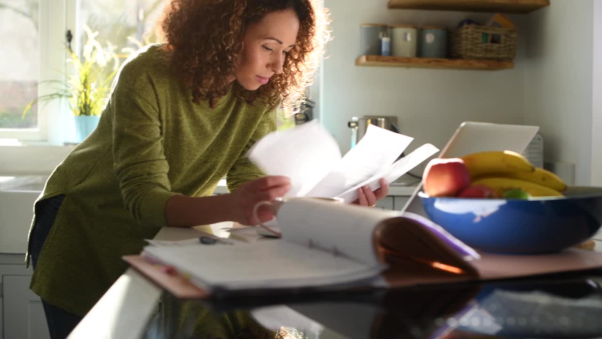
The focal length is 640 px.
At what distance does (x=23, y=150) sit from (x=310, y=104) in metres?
1.39

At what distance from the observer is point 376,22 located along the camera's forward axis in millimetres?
3107

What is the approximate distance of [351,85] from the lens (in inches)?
123

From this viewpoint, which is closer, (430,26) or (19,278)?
(19,278)

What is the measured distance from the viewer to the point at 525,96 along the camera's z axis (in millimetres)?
3236

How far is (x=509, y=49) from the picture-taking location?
2986 millimetres

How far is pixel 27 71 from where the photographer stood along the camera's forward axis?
324cm

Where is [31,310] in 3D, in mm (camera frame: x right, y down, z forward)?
(-1051, 551, 2502)

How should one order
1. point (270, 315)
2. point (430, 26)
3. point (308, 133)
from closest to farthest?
point (270, 315) < point (308, 133) < point (430, 26)

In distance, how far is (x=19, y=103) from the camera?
3.26m

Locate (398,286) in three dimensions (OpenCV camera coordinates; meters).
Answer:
(0.10, 0.11, 0.63)

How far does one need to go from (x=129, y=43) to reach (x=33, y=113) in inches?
23.7

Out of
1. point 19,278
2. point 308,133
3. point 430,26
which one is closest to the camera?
point 308,133

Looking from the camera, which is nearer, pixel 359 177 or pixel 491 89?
pixel 359 177

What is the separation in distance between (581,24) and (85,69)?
88.4 inches

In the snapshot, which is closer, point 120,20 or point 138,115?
point 138,115

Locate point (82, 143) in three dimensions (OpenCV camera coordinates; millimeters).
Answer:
(-512, -61, 1506)

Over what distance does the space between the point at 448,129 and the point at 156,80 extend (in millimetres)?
2192

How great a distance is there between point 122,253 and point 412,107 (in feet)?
6.93

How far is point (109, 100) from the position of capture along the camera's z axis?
57.6 inches

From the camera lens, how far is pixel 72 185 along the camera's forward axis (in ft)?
4.67

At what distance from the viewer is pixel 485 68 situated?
3.08m

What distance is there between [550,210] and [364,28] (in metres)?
2.40
